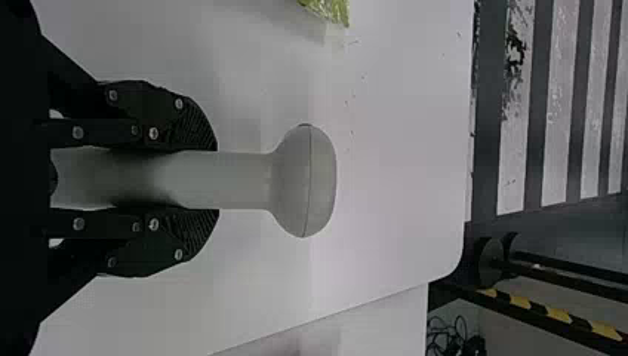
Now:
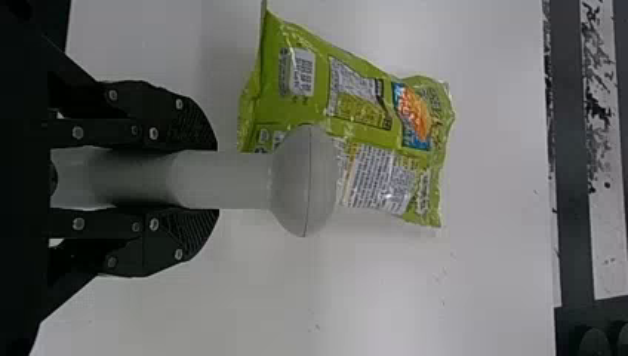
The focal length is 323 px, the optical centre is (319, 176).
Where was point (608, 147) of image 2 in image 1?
[520, 79]
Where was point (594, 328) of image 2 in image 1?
[494, 238]
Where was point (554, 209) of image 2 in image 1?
[472, 133]
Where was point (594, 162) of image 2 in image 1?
[508, 92]
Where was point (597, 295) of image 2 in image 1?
[499, 212]
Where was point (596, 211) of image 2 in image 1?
[505, 137]
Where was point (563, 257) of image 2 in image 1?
[476, 177]
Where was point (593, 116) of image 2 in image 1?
[511, 47]
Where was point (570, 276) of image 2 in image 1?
[480, 195]
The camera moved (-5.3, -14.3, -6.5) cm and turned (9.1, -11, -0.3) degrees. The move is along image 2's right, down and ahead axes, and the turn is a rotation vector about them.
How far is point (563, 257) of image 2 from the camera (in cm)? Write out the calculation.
Match in image 1: (476, 177)
Lens distortion: small
Corrected for the turn = (476, 177) rotated by (-9.1, 11, 0.3) degrees = (565, 233)
Parallax in y = 233 − 257 = -24 px
Pixels from centre = 233 − 176 = 57 px
Depth = (focal length × move down − pixels from centre × move ahead) / parallax = (323 × (-14.3) − 57 × (-6.5)) / (-24) = (-4618.9 − (-370.5)) / (-24) = -4248.4 / (-24) = 177.0 cm
